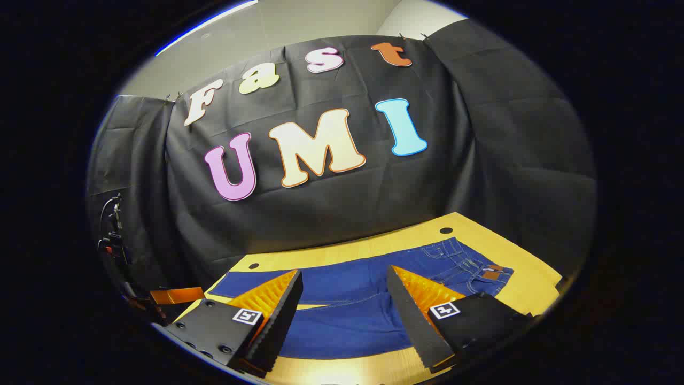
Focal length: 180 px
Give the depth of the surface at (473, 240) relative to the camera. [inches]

Roughly 17.4 in.

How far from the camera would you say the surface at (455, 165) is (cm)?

Roughly 68.9 cm.

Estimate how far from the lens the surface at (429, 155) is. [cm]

Roughly 68.9 cm.

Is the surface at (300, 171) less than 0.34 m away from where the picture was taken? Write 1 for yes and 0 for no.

0

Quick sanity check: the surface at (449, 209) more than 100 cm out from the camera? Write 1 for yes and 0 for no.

0

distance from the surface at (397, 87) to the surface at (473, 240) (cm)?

Roughly 81.5 cm.

